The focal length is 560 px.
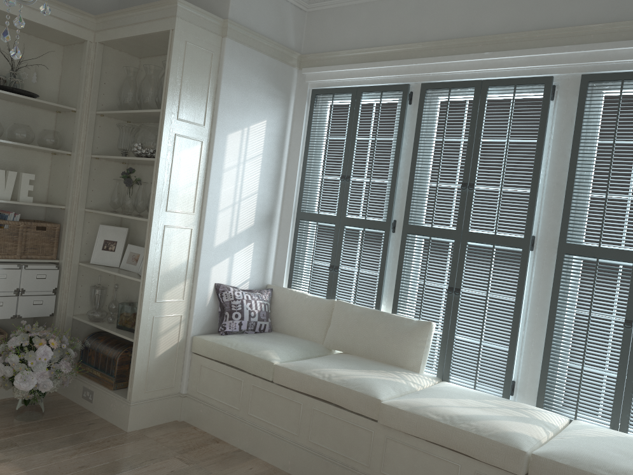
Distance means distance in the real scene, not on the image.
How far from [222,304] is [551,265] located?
223cm

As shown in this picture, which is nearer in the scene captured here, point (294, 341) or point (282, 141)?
point (294, 341)

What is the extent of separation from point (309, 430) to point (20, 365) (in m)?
1.81

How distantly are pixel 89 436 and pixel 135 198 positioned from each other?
5.35ft

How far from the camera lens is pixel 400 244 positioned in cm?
387

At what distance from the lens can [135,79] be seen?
424 centimetres

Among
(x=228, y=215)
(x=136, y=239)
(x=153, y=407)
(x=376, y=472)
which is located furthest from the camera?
(x=136, y=239)

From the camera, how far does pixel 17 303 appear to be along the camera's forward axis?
3.99 metres

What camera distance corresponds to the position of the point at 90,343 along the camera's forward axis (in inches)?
161

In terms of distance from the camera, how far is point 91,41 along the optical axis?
13.7 ft

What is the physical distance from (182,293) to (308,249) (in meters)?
1.02

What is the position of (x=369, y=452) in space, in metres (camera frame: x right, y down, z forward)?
(0.29, 1.17, 3.07)

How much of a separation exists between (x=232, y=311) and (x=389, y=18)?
239 centimetres

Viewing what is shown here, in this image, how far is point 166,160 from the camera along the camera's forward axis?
3681mm

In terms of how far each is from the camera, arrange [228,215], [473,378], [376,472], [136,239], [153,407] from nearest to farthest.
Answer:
[376,472], [473,378], [153,407], [228,215], [136,239]

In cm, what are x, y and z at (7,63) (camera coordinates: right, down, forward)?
(-225, -126, 411)

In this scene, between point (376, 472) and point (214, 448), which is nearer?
point (376, 472)

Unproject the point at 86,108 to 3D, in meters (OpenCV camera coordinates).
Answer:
(-1.72, -0.96, 4.22)

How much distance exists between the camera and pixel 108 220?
4436mm

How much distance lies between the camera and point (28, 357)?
348 centimetres

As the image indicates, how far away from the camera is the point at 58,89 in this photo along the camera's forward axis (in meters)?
4.42

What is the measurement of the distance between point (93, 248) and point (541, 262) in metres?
3.16
